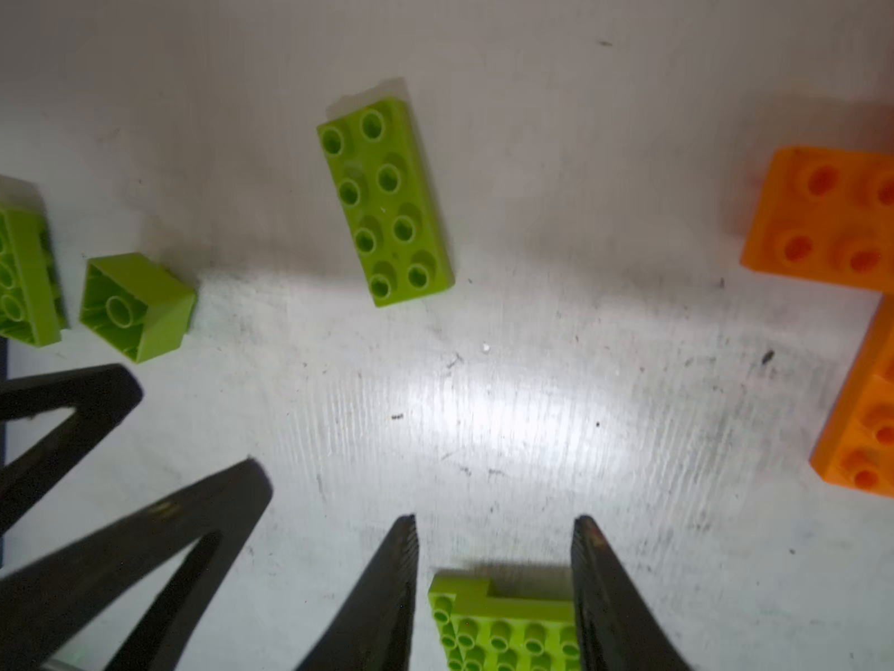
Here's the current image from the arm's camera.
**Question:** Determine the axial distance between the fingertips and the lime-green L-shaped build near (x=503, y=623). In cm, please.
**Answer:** Approximately 4 centimetres

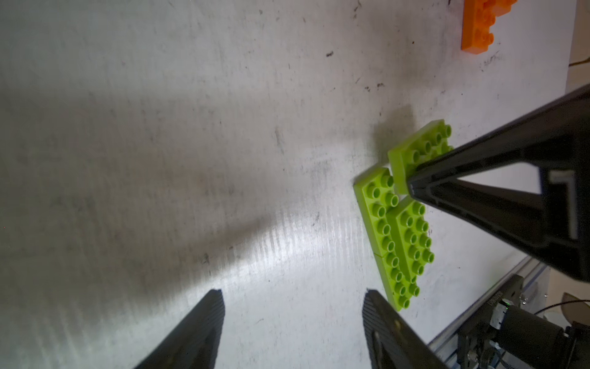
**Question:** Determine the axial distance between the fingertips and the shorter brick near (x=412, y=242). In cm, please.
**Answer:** Approximately 7 centimetres

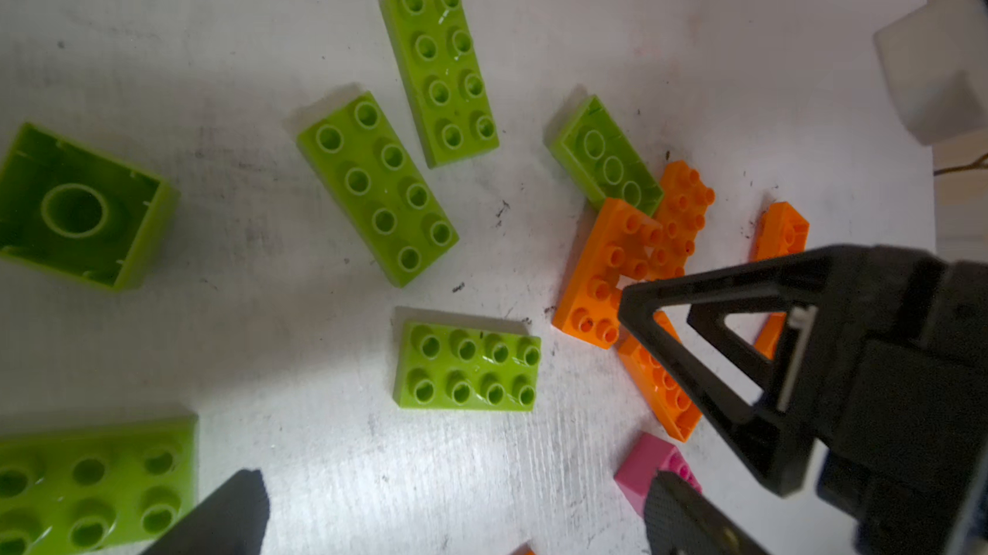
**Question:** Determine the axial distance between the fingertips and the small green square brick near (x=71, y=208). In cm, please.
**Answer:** Approximately 4 centimetres

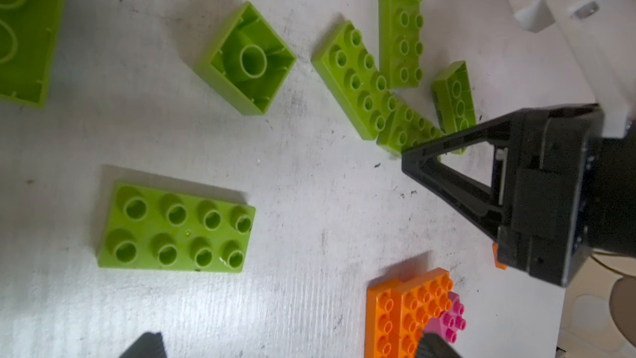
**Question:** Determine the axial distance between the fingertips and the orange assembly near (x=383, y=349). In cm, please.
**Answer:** Approximately 9 centimetres

